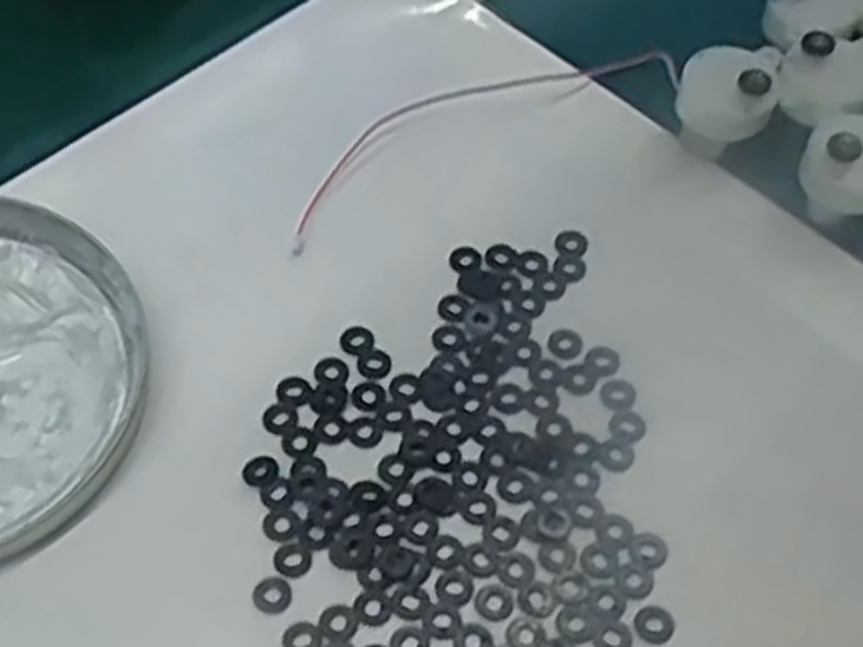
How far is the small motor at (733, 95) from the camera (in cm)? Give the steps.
Endpoints: (715, 45), (715, 159)
Physical size ≈ 3.8 cm
Size in the image = 159 - 45 = 114 px
Focal length ≈ 1030 px
Depth = focal length · physical size / size in the image = 1030 · 3.8 / 114 = 34.3 cm
